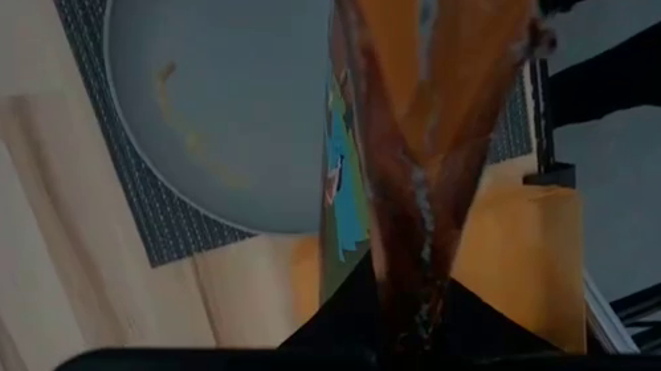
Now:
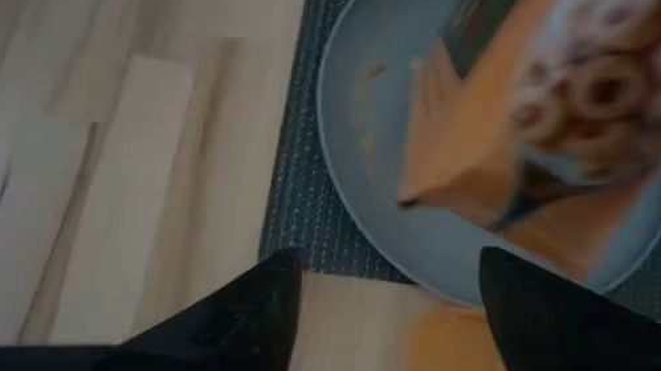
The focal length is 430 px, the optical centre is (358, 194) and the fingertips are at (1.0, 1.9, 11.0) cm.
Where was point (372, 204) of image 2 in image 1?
[220, 193]
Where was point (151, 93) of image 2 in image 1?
out of view
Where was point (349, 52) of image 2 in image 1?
[132, 65]
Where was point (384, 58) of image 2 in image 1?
[170, 57]
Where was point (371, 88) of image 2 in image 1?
[170, 88]
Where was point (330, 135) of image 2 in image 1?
[155, 151]
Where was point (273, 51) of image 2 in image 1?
[61, 89]
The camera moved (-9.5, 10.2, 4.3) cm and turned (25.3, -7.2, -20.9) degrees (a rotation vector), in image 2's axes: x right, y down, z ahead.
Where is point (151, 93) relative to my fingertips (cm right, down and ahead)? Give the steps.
Same point in image 1: out of view, so can't triangulate
Depth by eye ≈ 27.5 cm
Right of the camera = (x - centre x) * depth / focal length = (151 - 358) * 27.5 / 430 = -13.2 cm
Down from the camera = (y - centre y) * depth / focal length = (93 - 194) * 27.5 / 430 = -6.5 cm
From the fingertips = (right, down, depth) - fingertips = (-13.2, -6.5, 27.5) - (1.0, 1.9, 11.0) = (-14.2, -8.4, 16.5) cm
Between the fingers? no
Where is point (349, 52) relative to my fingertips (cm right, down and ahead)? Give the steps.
Same point in image 1: (132, 65)
Lens distortion: small
With the camera's turn undone = (132, 65) rotated by (-25.3, 7.2, 20.9) degrees = (229, 202)
Parallax in y = 202 - 52 = 150 px
Pixels from centre = 202 - 194 = 8 px
Depth = (focal length * move down - pixels from centre * move ahead) / parallax = (430 * 10.2 - 8 * 4.3) / 150 = (4386 - 34.4) / 150 = 4351.6 / 150 = 29.0 cm
Right of the camera = (x - centre x) * depth / focal length = (349 - 358) * 29.0 / 430 = -0.6 cm
Down from the camera = (y - centre y) * depth / focal length = (52 - 194) * 29.0 / 430 = -9.6 cm
From the fingertips = (right, down, depth) - fingertips = (-0.6, -9.6, 29.0) - (1.0, 1.9, 11.0) = (-1.6, -11.5, 18.0) cm
Between the fingers? no
